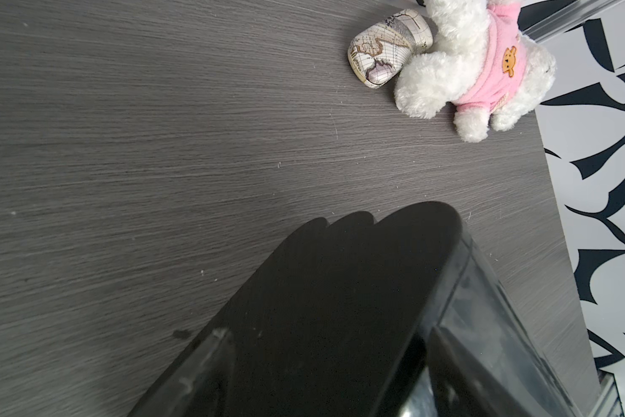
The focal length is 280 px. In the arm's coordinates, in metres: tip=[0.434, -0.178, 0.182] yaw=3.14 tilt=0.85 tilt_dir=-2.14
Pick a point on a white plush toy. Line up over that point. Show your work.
White plush toy: pixel (487, 69)
Going straight down, the gripper lands at: (221, 292)
Gap right in the picture: about 0.319 m
Gap up in the picture: about 0.258 m
Picture right, in the arm's axes = (cos(yaw), sin(yaw)) = (cos(3.14), sin(3.14)) = (-1.000, 0.002)
Picture up, in the arm's axes = (-sin(yaw), cos(yaw)) = (-0.002, -1.000)
Move = gap right * picture right + gap up * picture up = 0.319 * (-1.000, 0.002) + 0.258 * (-0.002, -1.000) = (-0.320, -0.257) m
New position = tip + move = (0.434, -0.178) + (-0.320, -0.257) = (0.114, -0.435) m
Distance to move = sqrt((-0.320)^2 + (-0.257)^2) = 0.410 m
Already lined up (within 0.02 m)? 0.410 >= 0.02, so no
